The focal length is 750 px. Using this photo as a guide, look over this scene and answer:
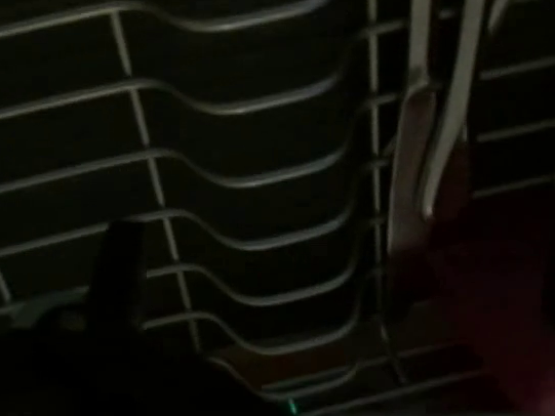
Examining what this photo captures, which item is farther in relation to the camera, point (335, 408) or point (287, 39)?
point (335, 408)

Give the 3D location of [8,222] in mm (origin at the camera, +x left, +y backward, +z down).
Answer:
(105, -287, 6)

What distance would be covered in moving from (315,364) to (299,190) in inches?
4.58

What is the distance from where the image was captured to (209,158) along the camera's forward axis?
0.888 ft

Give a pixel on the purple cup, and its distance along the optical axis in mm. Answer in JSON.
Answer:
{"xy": [524, 331], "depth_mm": 327}

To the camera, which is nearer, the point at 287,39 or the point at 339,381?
the point at 287,39

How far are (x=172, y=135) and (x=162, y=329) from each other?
0.106 m

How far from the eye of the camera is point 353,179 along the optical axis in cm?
29.5

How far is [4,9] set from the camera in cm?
23.6

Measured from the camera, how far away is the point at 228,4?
241mm

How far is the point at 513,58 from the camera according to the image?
0.300m

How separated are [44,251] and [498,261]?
7.73 inches

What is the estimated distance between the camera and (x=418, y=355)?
0.375 meters

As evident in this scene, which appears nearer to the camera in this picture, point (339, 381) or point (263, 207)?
point (263, 207)

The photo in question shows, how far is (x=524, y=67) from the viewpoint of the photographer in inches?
11.87

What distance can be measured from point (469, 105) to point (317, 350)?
134 millimetres

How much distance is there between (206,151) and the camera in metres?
0.270

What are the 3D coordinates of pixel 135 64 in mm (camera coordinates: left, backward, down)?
(50, -258, -50)
